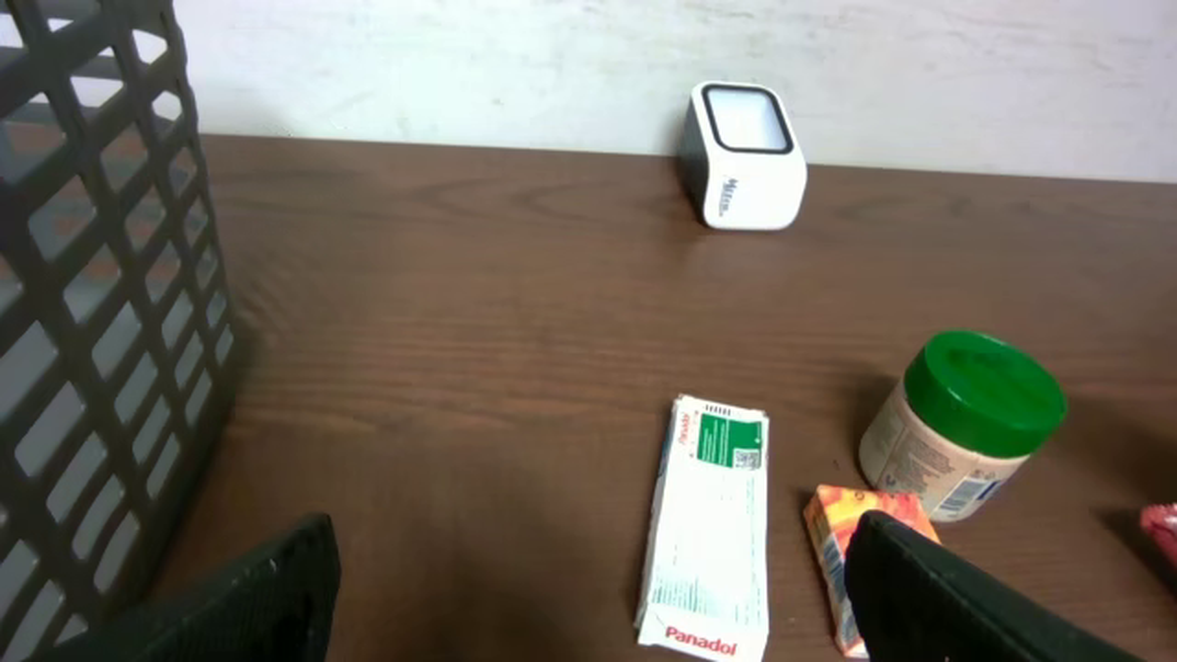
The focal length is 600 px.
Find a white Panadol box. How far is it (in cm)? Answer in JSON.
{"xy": [705, 585], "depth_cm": 25.6}
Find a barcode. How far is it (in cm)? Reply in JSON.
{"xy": [745, 458], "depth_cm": 31.0}
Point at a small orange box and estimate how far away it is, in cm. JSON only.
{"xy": [839, 504], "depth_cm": 28.7}
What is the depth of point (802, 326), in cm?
43.6
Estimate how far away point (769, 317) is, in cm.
44.1
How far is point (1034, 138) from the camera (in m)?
0.667
